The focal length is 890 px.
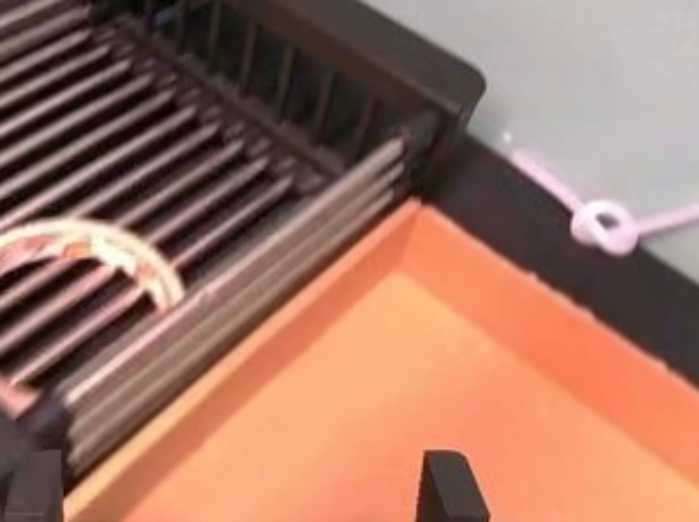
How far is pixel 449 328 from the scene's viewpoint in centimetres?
39.4

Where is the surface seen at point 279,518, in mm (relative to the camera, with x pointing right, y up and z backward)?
(-26, -91, -321)

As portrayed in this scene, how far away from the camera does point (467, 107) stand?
35.8 cm

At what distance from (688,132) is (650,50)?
0.040 m

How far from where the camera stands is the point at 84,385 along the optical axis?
25.0 cm

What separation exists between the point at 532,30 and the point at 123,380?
0.275 m

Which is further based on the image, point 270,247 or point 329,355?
point 329,355

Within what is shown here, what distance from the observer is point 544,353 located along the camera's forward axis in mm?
385

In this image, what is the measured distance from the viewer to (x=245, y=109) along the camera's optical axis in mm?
435

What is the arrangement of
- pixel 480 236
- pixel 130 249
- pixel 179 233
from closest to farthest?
1. pixel 130 249
2. pixel 179 233
3. pixel 480 236

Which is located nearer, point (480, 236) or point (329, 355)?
point (329, 355)

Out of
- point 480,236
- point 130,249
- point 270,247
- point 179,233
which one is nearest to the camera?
point 270,247

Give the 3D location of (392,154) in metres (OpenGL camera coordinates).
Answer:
(0.016, 0.041, -0.348)

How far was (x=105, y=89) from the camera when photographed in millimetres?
445

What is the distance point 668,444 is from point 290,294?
158 millimetres

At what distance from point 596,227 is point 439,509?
291 millimetres

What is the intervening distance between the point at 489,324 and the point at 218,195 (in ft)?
0.431

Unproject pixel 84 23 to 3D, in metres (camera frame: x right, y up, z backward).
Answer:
(-0.141, 0.128, -0.458)

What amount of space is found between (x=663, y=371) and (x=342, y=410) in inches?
4.75

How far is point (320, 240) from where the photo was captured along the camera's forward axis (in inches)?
13.15

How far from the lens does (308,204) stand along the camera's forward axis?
0.320m

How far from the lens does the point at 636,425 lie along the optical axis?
375 mm

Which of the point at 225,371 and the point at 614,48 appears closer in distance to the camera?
the point at 225,371
